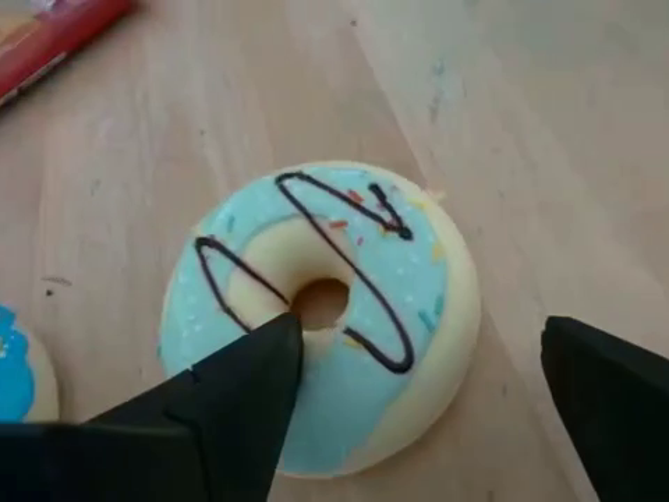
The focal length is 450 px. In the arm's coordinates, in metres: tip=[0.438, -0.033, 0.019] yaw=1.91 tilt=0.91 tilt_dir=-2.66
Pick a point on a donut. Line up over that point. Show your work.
Donut: pixel (332, 221)
Spot straight below the gripper: (419, 329)
Error right in the image ≈ -0.019 m
Error up in the image ≈ 0.026 m
Image right, in the arm's axes = (cos(yaw), sin(yaw)) = (cos(1.91), sin(1.91)) = (-0.333, 0.943)
Image up, in the arm's axes = (-sin(yaw), cos(yaw)) = (-0.943, -0.333)
Move = error right × image right + error up × image up = -0.019 × (-0.333, 0.943) + 0.026 × (-0.943, -0.333) = (-0.018, -0.027) m
Target = tip + move = (0.438, -0.033) + (-0.018, -0.027) = (0.420, -0.060) m
Distance to move = √((-0.018)² + (-0.027)²) = 0.032 m
Lined up before the move (within 0.02 m)? 0.032 ≥ 0.02, so no
